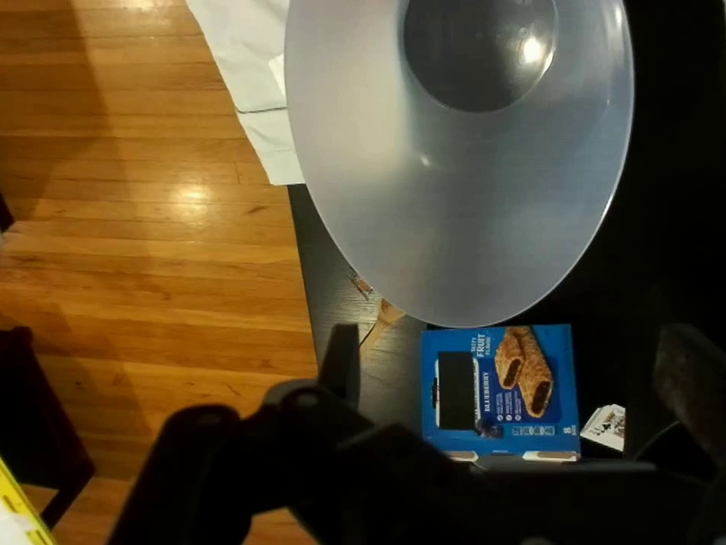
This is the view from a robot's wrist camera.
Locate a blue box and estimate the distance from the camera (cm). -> x=501, y=386, 70 cm
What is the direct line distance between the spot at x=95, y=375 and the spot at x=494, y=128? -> Roughly 203 cm in a straight line.
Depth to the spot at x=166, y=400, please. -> Roughly 214 cm from the viewpoint.
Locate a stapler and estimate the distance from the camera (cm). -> I can't spot any stapler.
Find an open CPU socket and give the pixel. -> There isn't an open CPU socket in this view.
